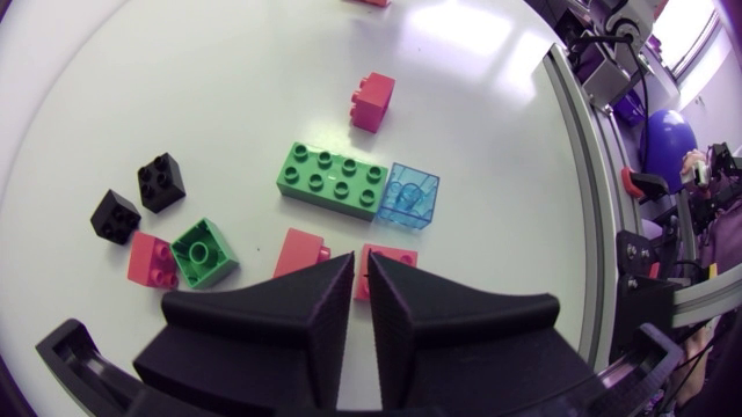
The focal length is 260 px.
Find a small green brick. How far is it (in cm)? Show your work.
Position in the image: (326, 178)
Endpoints: (283, 167), (382, 196)
Span in the image = √((382 - 283)² + (196 - 167)²) = 103 px
Real span ≈ 6.2 cm
Depth = focal length · real span / span in the image = 260 · 6.2 / 103 = 15.7 cm
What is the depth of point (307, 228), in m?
0.16
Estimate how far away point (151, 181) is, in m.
0.15
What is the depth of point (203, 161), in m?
0.17
